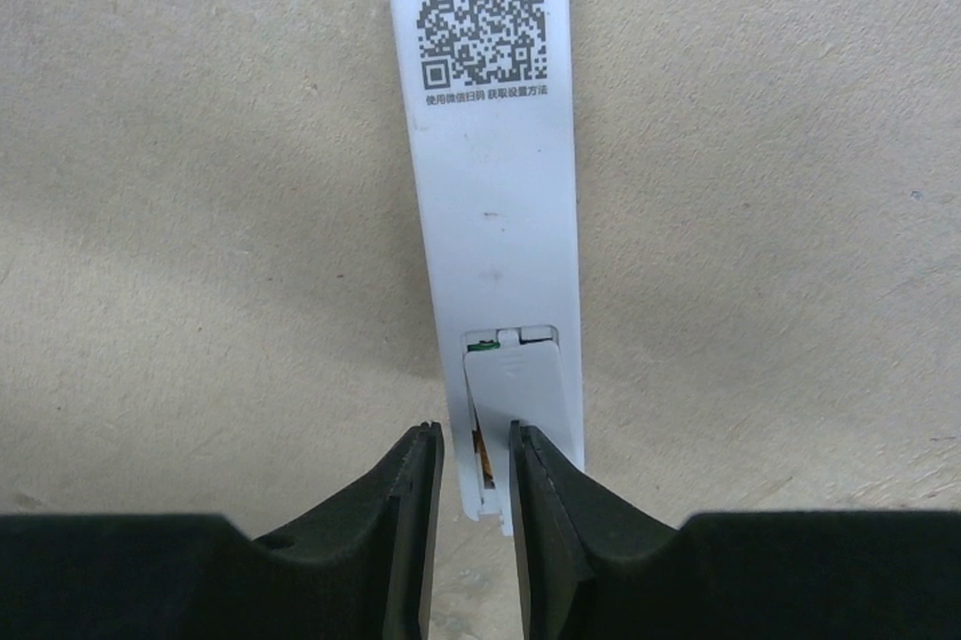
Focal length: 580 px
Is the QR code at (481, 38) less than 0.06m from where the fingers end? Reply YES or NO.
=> NO
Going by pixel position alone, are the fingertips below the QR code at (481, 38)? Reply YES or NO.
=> YES
